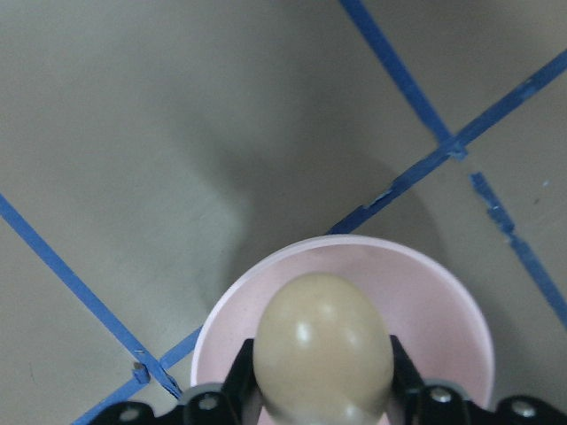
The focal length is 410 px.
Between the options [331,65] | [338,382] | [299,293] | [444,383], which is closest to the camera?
[444,383]

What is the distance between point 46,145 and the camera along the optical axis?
0.844 feet

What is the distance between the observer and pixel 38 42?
0.247 meters

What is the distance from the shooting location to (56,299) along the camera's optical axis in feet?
0.896

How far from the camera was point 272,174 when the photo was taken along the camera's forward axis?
257 mm

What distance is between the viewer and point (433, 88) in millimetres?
245

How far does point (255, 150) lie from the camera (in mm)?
255

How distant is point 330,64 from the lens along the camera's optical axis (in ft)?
0.805

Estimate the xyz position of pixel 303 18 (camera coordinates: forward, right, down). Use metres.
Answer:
(0.241, 0.009, -0.114)

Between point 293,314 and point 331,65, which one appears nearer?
point 293,314

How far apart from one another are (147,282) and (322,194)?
0.419ft

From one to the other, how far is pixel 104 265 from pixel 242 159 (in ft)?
0.374

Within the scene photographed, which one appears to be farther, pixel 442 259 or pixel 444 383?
pixel 442 259

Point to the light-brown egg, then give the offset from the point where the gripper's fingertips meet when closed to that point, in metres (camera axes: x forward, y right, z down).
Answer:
(323, 349), offset (0.003, 0.003, -0.003)

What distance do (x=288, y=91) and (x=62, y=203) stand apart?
161mm

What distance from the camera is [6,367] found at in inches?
11.15

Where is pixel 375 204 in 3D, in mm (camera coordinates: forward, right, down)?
(258, 55, -5)

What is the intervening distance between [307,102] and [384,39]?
0.058 meters
